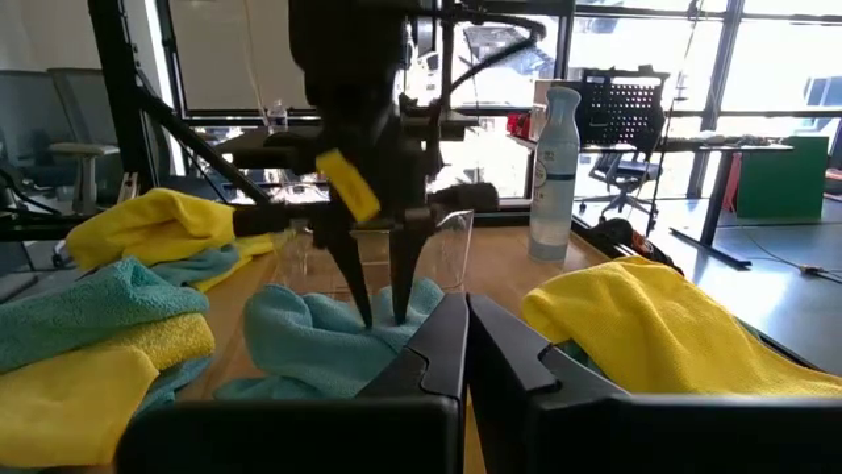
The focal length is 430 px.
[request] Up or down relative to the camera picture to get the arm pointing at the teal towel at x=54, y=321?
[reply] Down from the camera's view.
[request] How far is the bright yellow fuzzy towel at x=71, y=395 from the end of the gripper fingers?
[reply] Something like 31.6 centimeters.
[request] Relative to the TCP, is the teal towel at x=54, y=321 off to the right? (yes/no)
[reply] No.
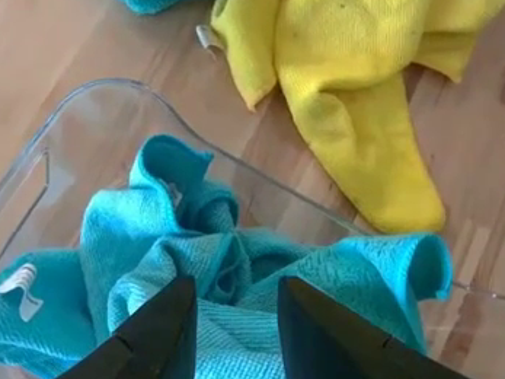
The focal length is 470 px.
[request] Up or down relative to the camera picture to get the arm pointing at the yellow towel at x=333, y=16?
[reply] Up from the camera's view.
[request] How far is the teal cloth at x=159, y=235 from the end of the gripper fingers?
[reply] Something like 12.8 centimeters.
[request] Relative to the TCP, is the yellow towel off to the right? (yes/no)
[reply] Yes.
